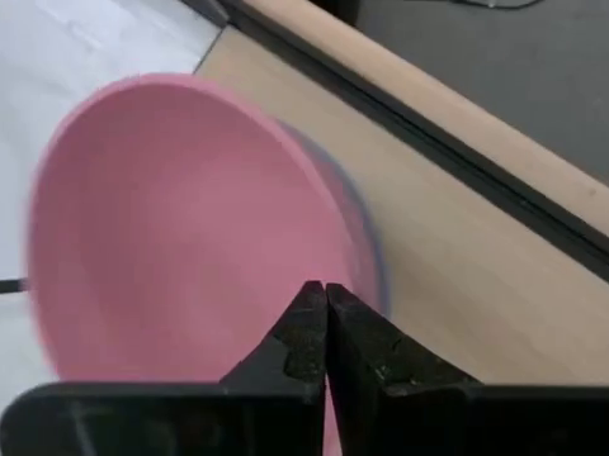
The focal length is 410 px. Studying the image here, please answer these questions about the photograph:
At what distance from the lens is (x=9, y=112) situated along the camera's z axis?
0.36 meters

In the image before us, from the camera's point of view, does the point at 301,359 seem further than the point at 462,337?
No

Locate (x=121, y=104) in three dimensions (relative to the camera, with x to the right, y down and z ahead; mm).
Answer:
(-71, -48, 154)

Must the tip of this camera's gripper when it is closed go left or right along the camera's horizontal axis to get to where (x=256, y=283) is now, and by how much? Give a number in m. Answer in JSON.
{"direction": "left", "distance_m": 0.029}

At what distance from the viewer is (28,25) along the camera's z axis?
1.186 feet

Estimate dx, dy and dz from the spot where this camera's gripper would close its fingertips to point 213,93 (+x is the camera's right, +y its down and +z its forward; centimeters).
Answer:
(-3.8, -6.7, 3.5)

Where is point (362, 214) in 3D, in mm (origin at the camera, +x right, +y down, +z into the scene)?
(30, -7, 216)

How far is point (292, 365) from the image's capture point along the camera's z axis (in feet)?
0.21

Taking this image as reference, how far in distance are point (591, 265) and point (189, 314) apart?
0.619ft

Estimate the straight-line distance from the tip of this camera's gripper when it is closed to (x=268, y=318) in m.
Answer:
0.10

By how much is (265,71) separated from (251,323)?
0.471 feet

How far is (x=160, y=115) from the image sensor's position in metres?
0.16

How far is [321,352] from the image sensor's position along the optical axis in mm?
68

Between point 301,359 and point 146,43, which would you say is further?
point 146,43

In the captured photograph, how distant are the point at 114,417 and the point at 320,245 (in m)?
0.15

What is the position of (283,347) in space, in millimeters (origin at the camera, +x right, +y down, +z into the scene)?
(-4, 20, 69)

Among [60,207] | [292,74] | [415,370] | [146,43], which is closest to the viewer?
[415,370]

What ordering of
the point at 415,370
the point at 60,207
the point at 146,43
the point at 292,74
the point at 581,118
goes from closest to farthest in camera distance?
the point at 415,370 → the point at 60,207 → the point at 292,74 → the point at 146,43 → the point at 581,118

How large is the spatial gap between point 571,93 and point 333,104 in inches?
37.59

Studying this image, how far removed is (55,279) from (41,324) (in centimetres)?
2.0

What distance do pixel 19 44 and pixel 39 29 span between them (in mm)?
27

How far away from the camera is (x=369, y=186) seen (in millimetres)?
215

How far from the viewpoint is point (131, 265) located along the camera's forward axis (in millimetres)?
195

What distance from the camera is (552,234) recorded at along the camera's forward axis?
195 mm

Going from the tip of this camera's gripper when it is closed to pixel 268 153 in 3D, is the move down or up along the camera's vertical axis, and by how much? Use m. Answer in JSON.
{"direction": "up", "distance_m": 0.051}

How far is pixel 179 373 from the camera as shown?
0.624 ft

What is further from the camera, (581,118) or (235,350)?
(581,118)
